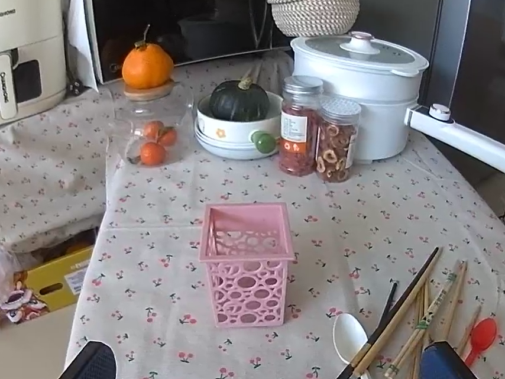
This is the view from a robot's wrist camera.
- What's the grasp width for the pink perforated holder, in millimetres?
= 68
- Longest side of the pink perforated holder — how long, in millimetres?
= 119
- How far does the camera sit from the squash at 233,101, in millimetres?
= 549
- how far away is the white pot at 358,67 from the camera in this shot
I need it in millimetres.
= 470
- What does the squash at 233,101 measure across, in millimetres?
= 98
